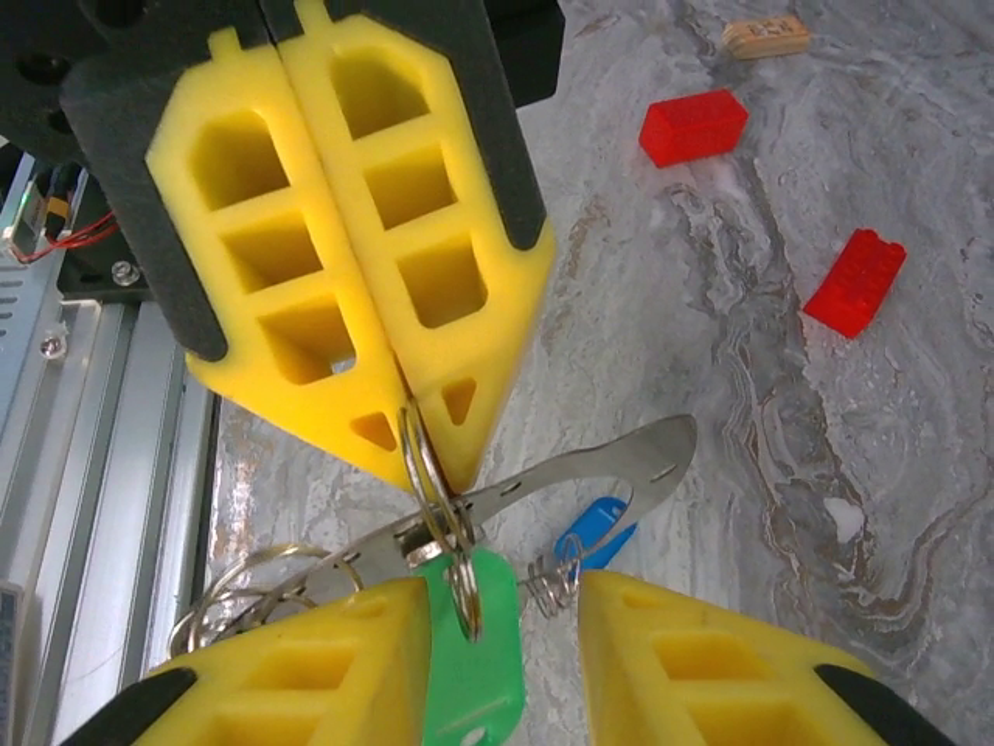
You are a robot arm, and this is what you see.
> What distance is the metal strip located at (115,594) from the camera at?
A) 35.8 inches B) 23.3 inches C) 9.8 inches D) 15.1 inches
C) 9.8 inches
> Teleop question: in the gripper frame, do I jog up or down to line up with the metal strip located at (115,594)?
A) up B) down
B) down
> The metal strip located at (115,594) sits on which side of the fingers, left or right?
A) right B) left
B) left
